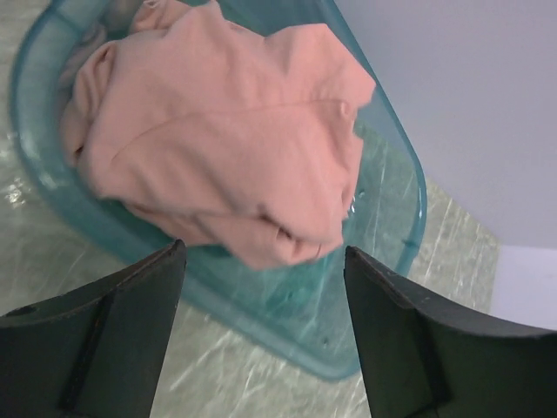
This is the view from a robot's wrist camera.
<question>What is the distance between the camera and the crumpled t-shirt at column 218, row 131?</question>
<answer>228 millimetres</answer>
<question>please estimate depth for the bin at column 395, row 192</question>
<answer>506 millimetres</answer>
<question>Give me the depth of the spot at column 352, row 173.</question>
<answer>303 millimetres</answer>
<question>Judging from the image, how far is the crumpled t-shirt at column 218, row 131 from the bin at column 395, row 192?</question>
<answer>353 millimetres</answer>
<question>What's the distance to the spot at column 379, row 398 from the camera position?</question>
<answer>98 millimetres</answer>
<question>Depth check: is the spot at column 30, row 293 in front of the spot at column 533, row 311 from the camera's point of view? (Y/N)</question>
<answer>Y</answer>
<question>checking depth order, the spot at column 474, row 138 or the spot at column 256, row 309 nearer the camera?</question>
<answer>the spot at column 256, row 309</answer>
